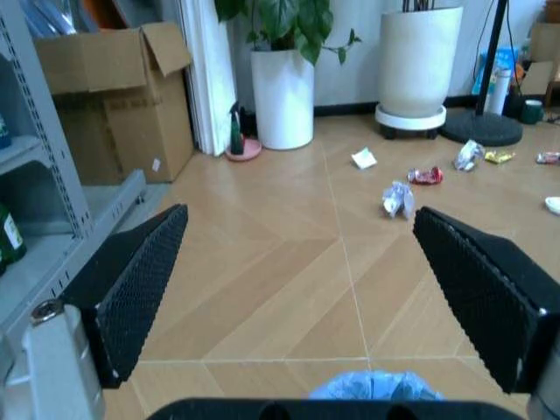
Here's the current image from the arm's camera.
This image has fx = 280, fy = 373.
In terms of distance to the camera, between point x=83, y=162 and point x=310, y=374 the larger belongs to point x=83, y=162.
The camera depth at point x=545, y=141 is 148 centimetres.
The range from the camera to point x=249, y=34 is 169 centimetres.
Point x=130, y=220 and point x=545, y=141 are 208 centimetres apart.
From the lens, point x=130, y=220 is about 121 centimetres away.
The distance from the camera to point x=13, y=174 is 94 centimetres.
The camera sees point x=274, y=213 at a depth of 117 centimetres.
